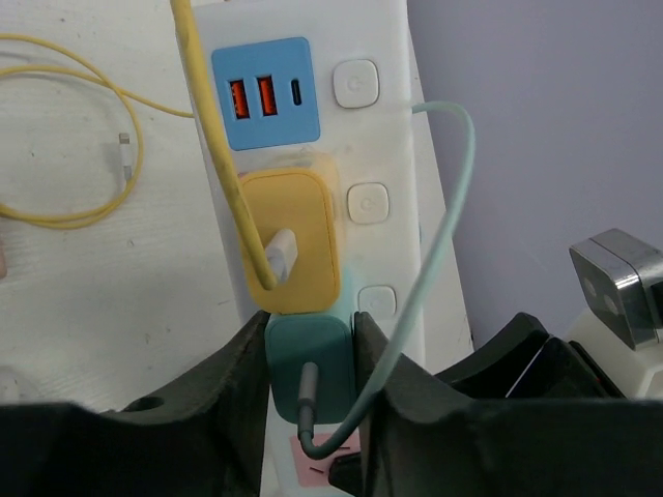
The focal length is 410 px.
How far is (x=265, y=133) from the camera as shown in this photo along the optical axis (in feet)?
0.441

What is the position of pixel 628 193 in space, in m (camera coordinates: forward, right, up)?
(0.513, 0.373, 0.076)

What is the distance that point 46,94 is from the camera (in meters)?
0.244

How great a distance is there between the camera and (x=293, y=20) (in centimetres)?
12.6

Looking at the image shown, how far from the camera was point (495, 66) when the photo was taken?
58.1cm

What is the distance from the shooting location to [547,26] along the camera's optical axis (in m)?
0.532

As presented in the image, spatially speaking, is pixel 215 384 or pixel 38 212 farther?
pixel 38 212

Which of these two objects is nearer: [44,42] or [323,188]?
[323,188]

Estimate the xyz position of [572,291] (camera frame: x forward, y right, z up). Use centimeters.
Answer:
(58.0, 33.9, -5.7)

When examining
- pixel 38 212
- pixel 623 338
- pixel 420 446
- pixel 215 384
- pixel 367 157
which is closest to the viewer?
pixel 420 446

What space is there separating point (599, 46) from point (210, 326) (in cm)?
56.4

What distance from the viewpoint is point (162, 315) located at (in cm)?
28.2

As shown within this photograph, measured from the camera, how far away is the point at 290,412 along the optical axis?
127 millimetres

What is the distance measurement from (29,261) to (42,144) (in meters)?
0.071

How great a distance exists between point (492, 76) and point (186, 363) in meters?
0.561

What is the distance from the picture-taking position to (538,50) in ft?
1.784

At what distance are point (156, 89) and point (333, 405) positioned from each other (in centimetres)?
27.4
